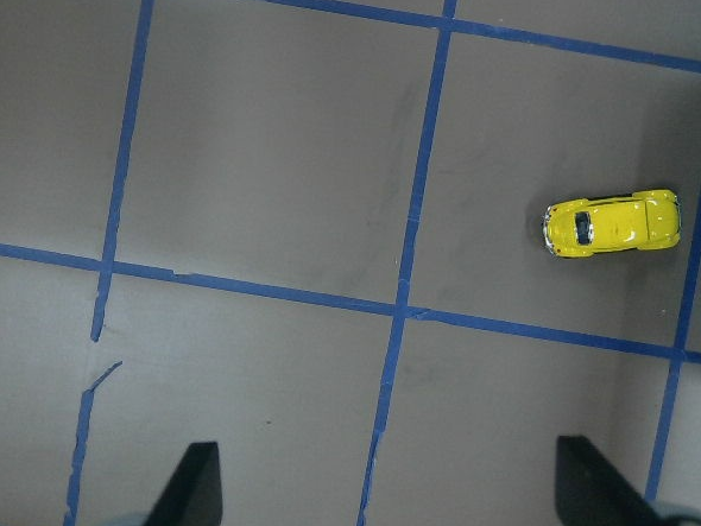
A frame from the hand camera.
fingertip distance (the yellow beetle car located at [643, 221])	0.354 metres.
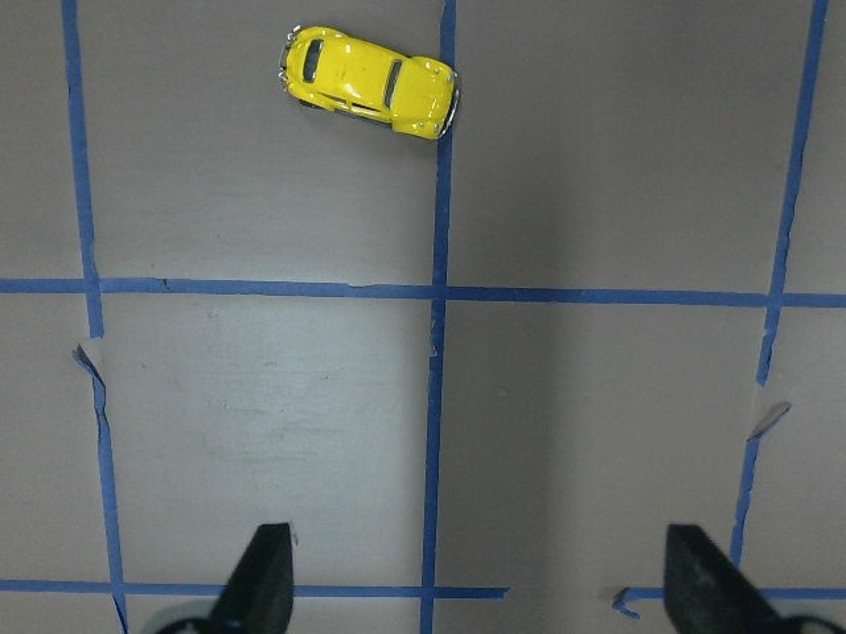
fingertip distance (the yellow beetle car located at [333, 71])	0.312 metres.
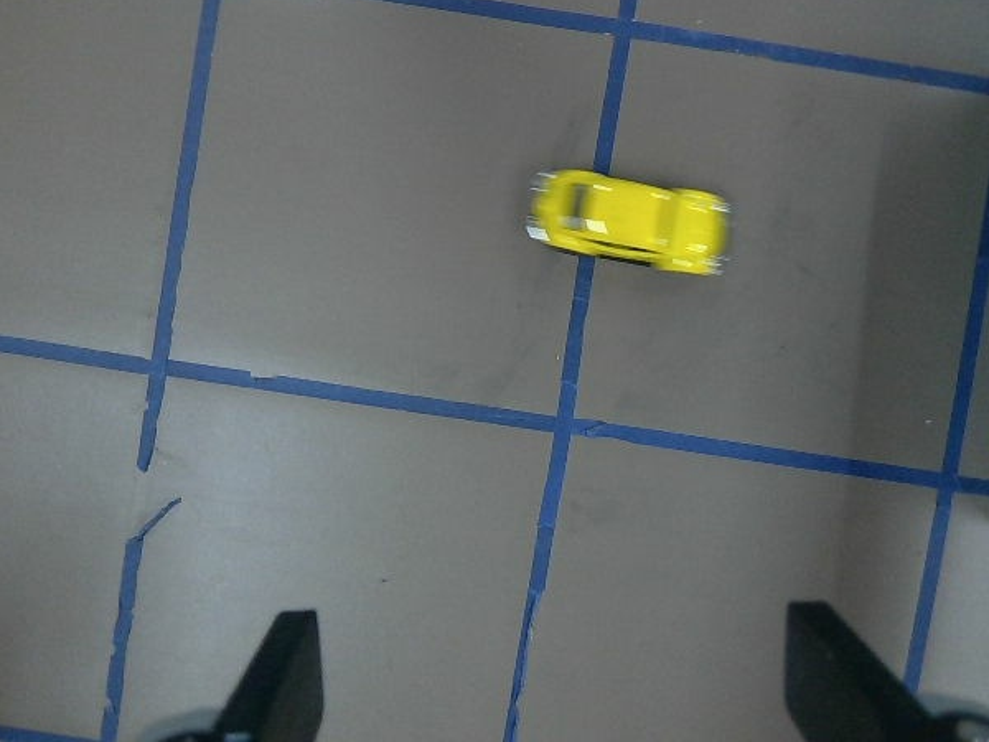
fingertip distance (the yellow beetle car located at [584, 213])	0.312 metres.
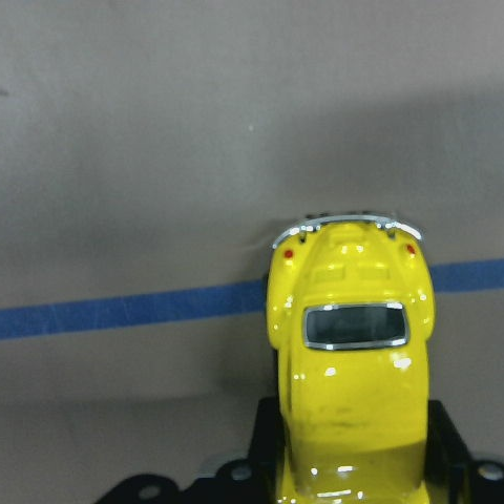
fingertip distance (the yellow beetle car located at [352, 296])	0.055 metres.
